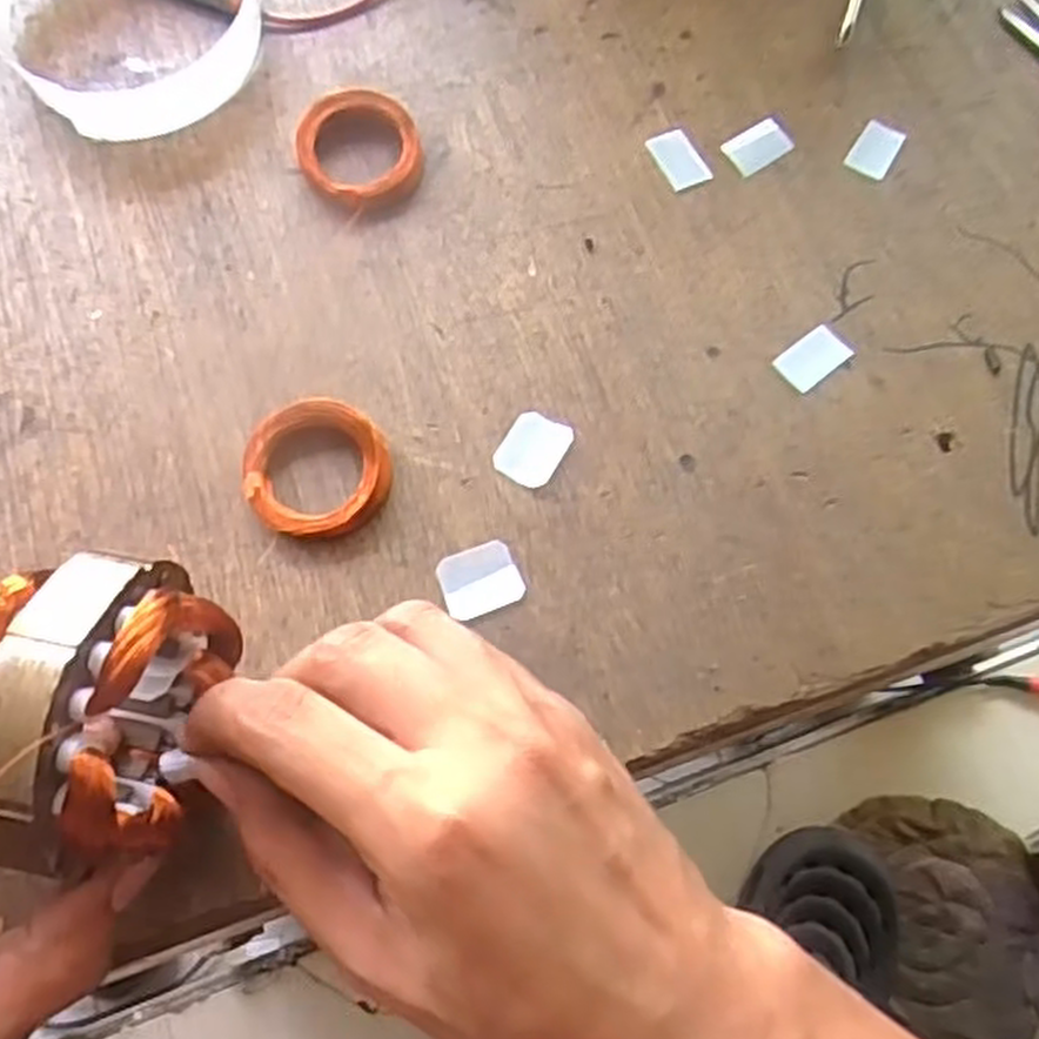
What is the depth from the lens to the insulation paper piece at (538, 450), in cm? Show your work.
Edges: (552, 419), (512, 482)
Real size across the line of sight: about 2.4 cm
Apparent size = sqrt((552 - 512)^2 + (482 - 419)^2) = 75 px
Focal length: about 940 px
Depth = focal length * real size / apparent size = 940 * 2.4 / 75 = 30.1 cm
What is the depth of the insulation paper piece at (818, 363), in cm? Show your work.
Edges: (785, 381), (840, 338)
Real size across the line of sight: about 2.4 cm
Apparent size = sqrt((840 - 785)^2 + (381 - 338)^2) = 70 px
Depth = focal length * real size / apparent size = 940 * 2.4 / 70 = 32.2 cm
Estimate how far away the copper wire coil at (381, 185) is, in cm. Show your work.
Edges: (293, 148), (422, 148)
Real size across the line of sight: about 4.6 cm
Apparent size = 422 - 293 = 129 px
Depth = focal length * real size / apparent size = 940 * 4.6 / 129 = 33.5 cm
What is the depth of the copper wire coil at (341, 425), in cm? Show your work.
Edges: (242, 467), (393, 468)
Real size across the line of sight: about 4.8 cm
Apparent size = sqrt((393 - 242)^2 + (468 - 467)^2) = 151 px
Depth = focal length * real size / apparent size = 940 * 4.8 / 151 = 29.9 cm
